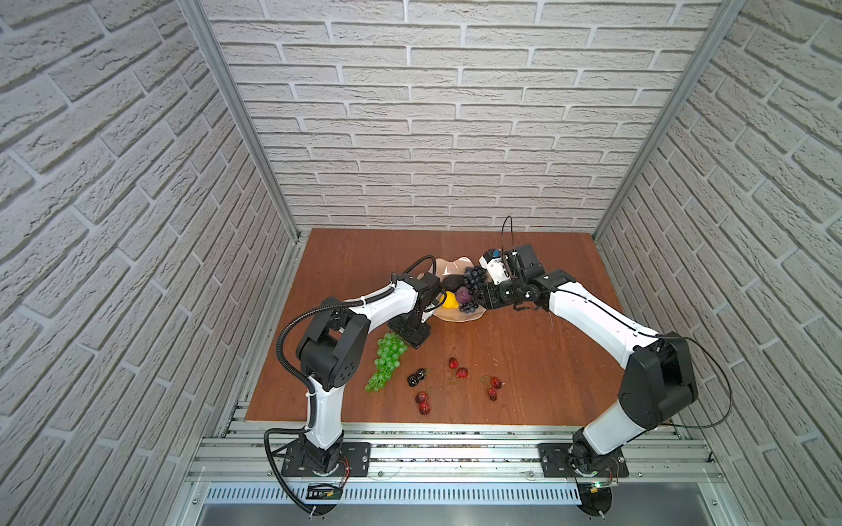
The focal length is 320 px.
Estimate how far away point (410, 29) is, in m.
0.760
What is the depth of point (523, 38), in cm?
77.8
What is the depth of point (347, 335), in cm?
51.2
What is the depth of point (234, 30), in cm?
76.3
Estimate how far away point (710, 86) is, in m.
0.788
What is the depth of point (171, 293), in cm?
66.9
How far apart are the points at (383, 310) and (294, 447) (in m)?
0.456
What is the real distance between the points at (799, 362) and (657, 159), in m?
0.640
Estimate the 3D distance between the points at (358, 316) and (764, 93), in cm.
92.2
